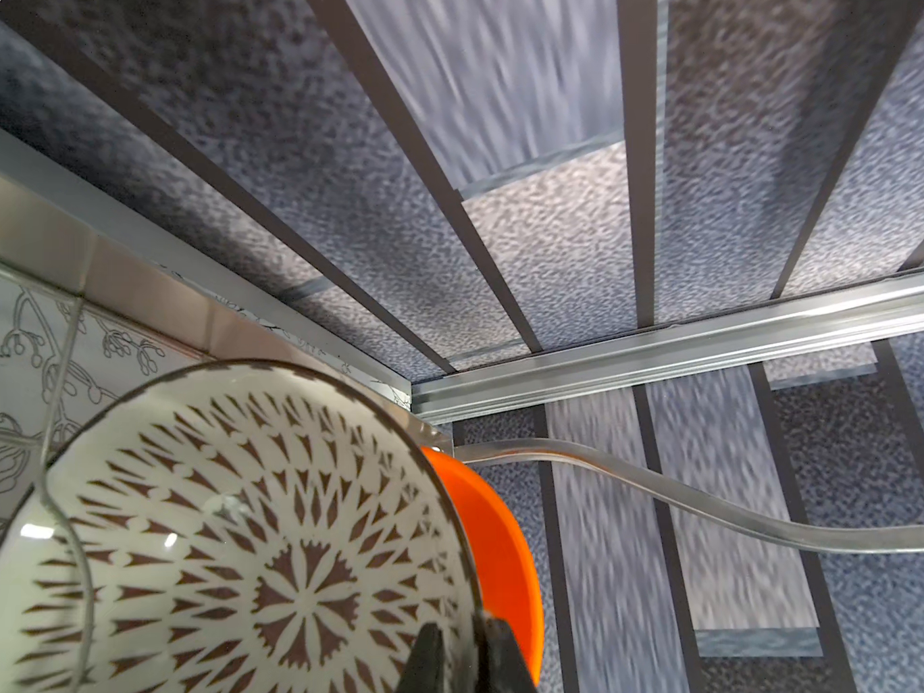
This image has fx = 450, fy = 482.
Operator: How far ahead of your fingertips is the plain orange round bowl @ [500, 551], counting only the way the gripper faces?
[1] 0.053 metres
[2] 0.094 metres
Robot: [1]
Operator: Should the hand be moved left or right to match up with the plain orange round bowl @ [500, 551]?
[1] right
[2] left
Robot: [1]
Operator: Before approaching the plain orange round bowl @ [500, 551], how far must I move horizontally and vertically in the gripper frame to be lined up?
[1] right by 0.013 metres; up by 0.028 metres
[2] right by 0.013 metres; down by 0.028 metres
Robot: [2]
